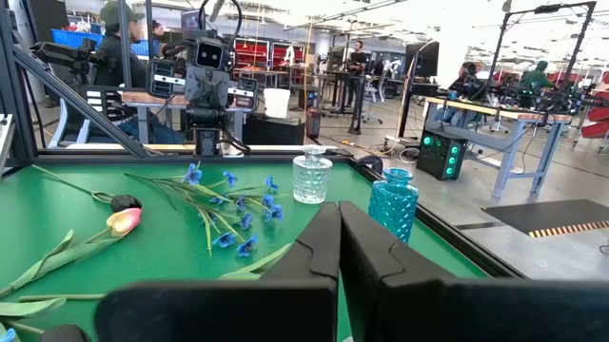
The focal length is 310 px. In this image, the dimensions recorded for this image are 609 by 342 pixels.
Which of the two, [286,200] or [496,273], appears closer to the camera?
[496,273]

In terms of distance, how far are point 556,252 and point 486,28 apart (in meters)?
2.70

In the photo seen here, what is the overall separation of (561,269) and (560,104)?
1.77 meters

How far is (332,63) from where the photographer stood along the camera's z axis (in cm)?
488.0

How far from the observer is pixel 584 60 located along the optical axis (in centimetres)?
363.5

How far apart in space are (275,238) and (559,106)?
3.58m

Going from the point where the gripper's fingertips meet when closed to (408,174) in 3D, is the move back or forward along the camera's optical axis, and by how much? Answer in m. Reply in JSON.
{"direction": "forward", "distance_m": 0.243}

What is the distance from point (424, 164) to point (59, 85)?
3595 millimetres

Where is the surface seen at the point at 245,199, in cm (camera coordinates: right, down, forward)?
(-9.9, 5.5, 54.5)

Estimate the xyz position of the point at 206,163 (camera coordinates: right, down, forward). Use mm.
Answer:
(-225, -12, 722)

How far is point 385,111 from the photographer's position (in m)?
5.48

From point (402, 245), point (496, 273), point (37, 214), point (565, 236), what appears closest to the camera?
point (402, 245)

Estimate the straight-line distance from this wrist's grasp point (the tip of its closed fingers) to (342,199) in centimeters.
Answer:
49.1

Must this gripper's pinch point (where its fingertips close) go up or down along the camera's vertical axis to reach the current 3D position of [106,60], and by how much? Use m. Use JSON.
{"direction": "up", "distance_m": 0.754}

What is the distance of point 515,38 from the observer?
3537 mm

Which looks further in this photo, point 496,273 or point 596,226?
point 596,226

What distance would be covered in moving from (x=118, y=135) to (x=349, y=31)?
4.65 meters

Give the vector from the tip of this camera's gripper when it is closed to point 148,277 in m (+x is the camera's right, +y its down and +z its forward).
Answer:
(-0.183, 0.105, 0.235)

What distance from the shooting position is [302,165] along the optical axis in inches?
21.22

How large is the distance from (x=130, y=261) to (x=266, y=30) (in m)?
4.80

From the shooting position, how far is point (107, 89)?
1.98 m

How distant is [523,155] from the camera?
349.0cm

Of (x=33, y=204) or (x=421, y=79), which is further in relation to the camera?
(x=421, y=79)

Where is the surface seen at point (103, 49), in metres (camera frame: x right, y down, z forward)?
(-1.335, -0.800, 2.045)

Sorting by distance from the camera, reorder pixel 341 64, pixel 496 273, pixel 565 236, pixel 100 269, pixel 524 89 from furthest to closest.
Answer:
pixel 341 64 → pixel 524 89 → pixel 565 236 → pixel 496 273 → pixel 100 269

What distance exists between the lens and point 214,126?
0.71 meters

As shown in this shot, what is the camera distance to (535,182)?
3.23m
